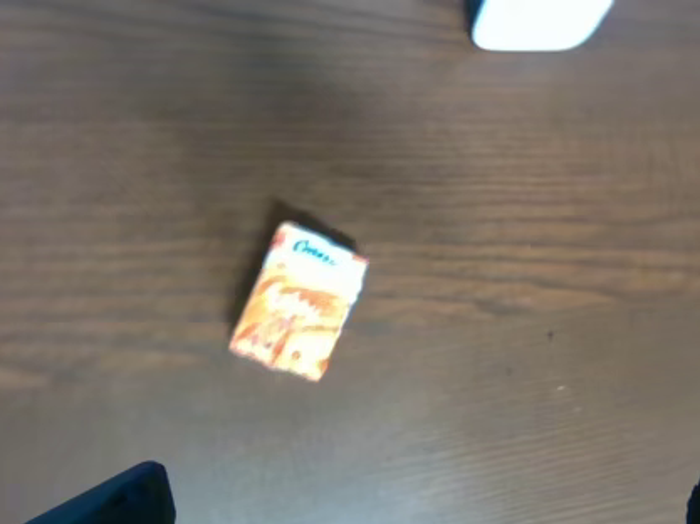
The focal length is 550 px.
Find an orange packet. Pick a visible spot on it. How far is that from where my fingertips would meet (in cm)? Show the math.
Where the fingertips would meet: pixel (423, 496), depth ≈ 9.5 cm
Orange packet: pixel (306, 293), depth ≈ 29.2 cm
Ahead = object depth - fingertip depth = 29.2 - 9.5 = 19.7 cm
Right of the fingertips ≈ -6.5 cm
Down from the fingertips ≈ -3.9 cm
Total distance = √(ahead² + right² + down²) = √(19.7² + (-6.5)² + (-3.9)²) = 21.1 cm
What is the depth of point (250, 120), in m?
0.33
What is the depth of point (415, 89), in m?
0.36
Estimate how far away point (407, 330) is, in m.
0.34
